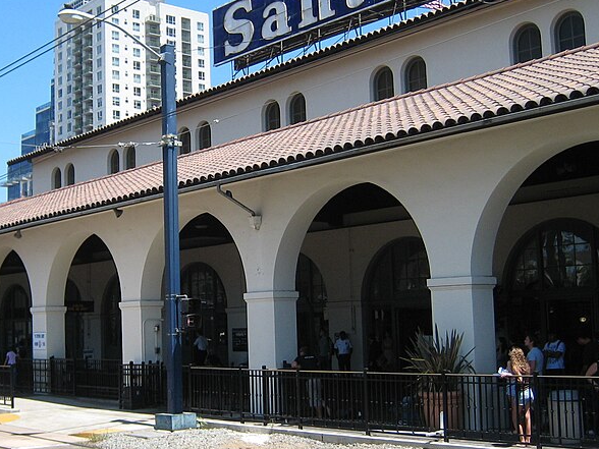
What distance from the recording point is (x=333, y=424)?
16.3m

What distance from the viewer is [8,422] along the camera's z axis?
65.9 ft

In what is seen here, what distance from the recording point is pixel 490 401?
47.0ft

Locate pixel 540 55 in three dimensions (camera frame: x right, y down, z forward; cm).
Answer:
(564, -399, 2168)

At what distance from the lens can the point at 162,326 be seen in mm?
22789

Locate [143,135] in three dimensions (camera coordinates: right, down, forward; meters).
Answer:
(-5.75, -3.26, 32.38)

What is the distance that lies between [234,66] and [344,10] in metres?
4.89

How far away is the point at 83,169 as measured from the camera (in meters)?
35.9

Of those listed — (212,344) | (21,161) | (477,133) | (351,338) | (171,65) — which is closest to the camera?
(477,133)

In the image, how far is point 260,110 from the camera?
28098 millimetres

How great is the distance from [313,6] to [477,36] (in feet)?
21.6

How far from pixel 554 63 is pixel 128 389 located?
41.3 ft

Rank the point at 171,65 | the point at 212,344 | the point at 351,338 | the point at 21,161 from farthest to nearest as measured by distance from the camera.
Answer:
1. the point at 21,161
2. the point at 212,344
3. the point at 351,338
4. the point at 171,65

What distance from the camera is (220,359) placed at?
91.6 feet

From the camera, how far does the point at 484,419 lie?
14.5 metres

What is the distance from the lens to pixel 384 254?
23.3 metres

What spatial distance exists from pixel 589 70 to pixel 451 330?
15.6ft

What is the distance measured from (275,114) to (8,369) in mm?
11184

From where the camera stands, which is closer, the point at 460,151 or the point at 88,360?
the point at 460,151

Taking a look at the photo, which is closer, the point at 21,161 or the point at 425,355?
the point at 425,355

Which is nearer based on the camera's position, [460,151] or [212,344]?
[460,151]

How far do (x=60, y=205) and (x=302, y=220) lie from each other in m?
9.37

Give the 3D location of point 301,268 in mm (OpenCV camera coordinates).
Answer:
(27, 1249, 25543)
